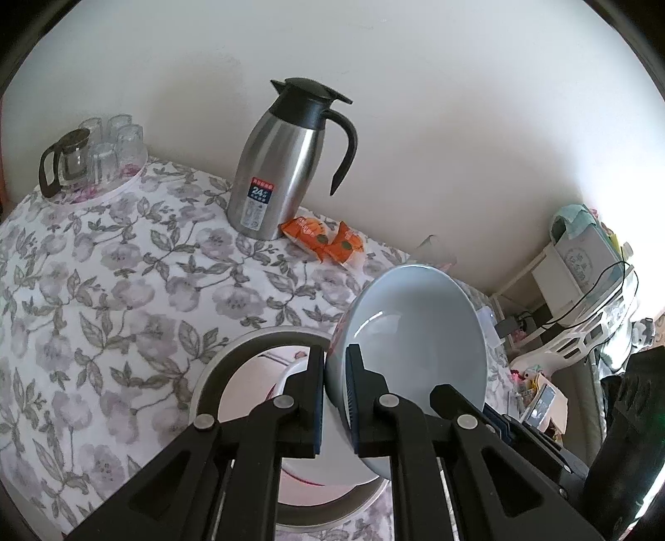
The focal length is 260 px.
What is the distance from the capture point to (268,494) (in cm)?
4.0

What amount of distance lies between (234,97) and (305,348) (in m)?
0.482

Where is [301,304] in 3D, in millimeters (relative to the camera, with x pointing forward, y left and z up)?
(391, 48, -52)

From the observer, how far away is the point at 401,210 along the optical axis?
1.908 feet

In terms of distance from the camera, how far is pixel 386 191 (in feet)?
1.805

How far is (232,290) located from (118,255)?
19.8 centimetres

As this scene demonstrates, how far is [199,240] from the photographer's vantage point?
37.8 centimetres

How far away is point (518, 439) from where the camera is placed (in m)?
0.107

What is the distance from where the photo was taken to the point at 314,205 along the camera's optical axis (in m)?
0.580

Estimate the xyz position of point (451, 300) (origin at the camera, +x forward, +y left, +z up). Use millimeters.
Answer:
(148, -75, -18)

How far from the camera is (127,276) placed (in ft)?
0.912

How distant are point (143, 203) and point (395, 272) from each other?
1.523 feet

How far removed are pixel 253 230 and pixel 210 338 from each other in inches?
7.97

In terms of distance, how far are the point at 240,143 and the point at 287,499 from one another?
593 mm

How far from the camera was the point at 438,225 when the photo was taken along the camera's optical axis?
23.74 inches

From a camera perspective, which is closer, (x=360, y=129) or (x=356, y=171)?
(x=360, y=129)

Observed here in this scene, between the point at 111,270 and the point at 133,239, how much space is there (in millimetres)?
69

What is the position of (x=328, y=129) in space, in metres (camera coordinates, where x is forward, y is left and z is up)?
(0.457, 0.007, 0.282)

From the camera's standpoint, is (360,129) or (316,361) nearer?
(316,361)

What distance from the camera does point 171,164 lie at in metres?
0.462

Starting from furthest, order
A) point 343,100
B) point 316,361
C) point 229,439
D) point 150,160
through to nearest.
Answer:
1. point 150,160
2. point 343,100
3. point 316,361
4. point 229,439

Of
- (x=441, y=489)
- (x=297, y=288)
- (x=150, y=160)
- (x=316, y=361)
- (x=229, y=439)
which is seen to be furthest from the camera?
(x=150, y=160)

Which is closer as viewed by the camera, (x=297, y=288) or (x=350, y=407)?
(x=350, y=407)
